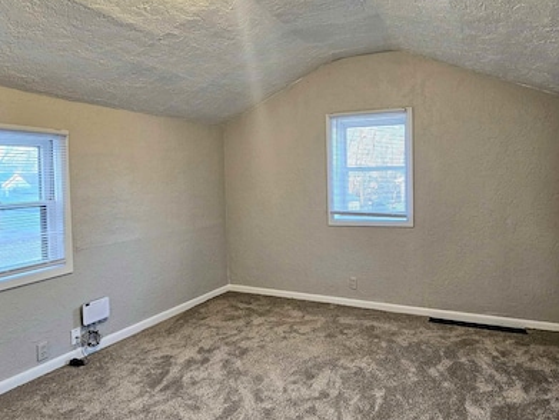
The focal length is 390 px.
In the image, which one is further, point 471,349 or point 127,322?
point 127,322

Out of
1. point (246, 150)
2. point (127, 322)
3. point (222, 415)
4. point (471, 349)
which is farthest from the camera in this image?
point (246, 150)

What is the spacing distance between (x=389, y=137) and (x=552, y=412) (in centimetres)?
251

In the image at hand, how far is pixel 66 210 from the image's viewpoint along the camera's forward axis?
10.1ft

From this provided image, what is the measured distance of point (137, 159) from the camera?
363 cm

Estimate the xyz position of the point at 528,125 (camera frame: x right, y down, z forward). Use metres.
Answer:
(2.17, -0.74, 3.21)

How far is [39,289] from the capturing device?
9.72 feet

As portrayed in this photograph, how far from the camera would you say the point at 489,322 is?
349 cm

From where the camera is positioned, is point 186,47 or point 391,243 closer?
point 186,47

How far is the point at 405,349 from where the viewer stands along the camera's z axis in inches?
122

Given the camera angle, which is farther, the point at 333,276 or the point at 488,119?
the point at 333,276

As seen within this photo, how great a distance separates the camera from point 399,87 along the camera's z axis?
367cm

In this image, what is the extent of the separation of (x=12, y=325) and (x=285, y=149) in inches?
108

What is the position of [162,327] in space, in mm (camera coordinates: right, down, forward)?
(-1042, 1051, 3763)

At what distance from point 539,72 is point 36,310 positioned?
3.99 meters

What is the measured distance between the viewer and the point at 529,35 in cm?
208

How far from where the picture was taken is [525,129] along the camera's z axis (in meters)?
3.22

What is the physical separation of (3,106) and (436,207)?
3489 mm

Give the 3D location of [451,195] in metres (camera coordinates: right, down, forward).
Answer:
(1.61, -0.15, 3.56)

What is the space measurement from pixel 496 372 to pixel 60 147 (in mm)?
3496

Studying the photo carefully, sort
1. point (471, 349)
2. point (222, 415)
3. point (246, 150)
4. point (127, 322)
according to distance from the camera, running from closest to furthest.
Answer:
1. point (222, 415)
2. point (471, 349)
3. point (127, 322)
4. point (246, 150)

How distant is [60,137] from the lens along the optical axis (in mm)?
3016

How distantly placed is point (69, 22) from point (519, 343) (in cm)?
377
